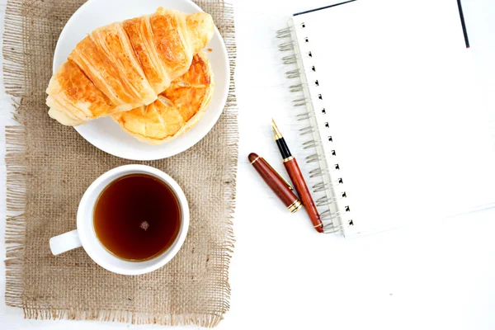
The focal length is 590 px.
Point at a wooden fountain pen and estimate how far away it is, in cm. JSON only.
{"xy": [298, 179], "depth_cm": 57.4}
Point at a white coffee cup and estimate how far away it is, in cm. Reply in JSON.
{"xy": [91, 236], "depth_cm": 52.1}
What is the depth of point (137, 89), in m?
0.487
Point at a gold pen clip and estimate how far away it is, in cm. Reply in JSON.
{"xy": [278, 175], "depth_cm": 57.4}
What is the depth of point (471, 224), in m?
0.605
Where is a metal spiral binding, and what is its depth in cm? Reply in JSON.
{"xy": [316, 143], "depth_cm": 58.1}
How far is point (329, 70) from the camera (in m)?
0.570
